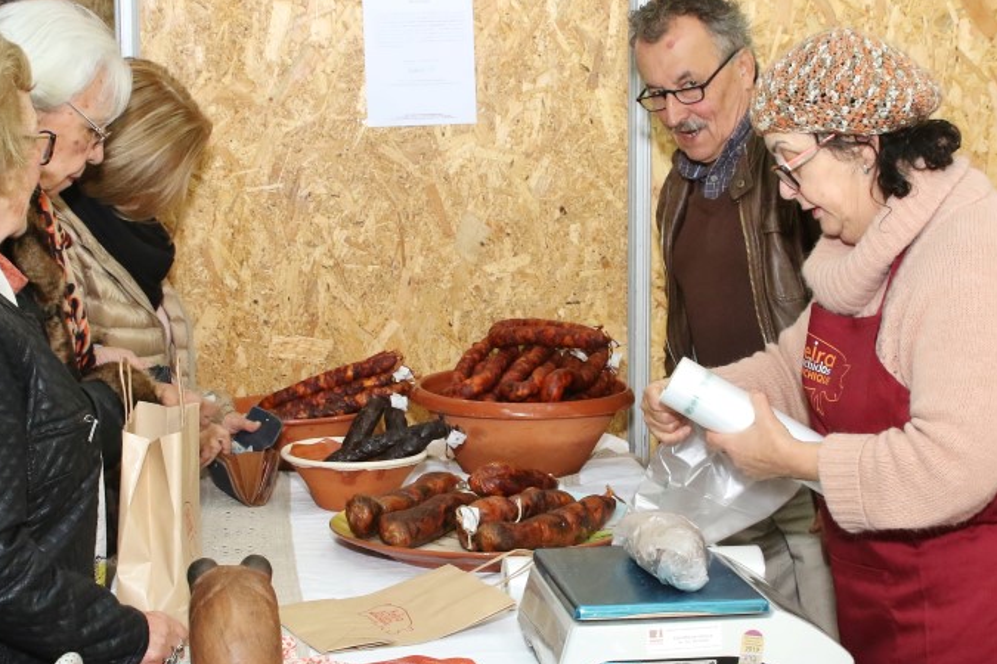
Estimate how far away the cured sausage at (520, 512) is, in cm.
268.6
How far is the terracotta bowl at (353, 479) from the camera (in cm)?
300.8
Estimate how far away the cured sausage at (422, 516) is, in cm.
263.1
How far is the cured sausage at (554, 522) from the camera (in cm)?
260.4
